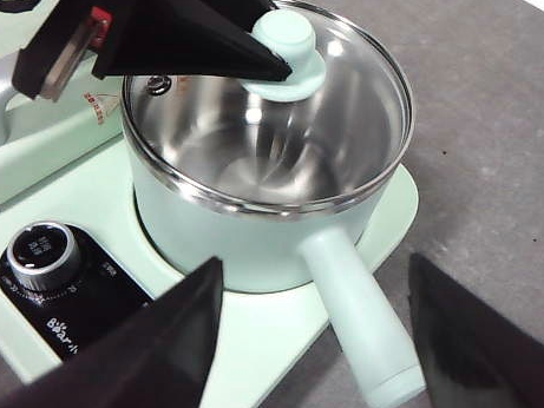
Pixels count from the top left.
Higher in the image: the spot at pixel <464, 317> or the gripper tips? the gripper tips
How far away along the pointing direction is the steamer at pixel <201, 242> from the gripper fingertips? 13.3 cm
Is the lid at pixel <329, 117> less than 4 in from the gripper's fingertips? no
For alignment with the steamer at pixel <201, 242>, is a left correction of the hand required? yes
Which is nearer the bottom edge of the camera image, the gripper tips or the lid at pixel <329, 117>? the gripper tips
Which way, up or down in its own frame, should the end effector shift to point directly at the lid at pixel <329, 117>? down
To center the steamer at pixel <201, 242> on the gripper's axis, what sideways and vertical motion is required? 5.9 cm to the left, 7.3 cm down
